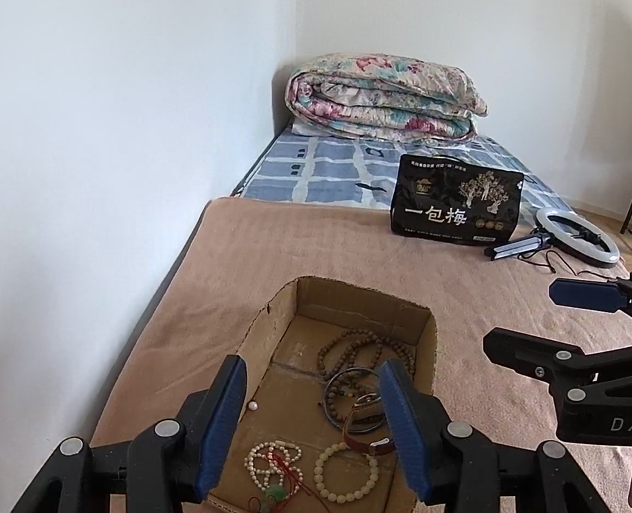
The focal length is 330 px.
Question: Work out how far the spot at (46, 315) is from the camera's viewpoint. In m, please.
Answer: 0.233 metres

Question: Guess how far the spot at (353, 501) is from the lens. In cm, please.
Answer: 22.7 centimetres

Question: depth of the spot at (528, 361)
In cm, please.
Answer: 12.1 centimetres

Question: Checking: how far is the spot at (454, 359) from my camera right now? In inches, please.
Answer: 14.5 inches

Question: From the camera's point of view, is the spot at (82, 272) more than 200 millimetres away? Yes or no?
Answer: Yes

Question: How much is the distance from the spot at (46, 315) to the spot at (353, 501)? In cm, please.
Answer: 32.4 centimetres

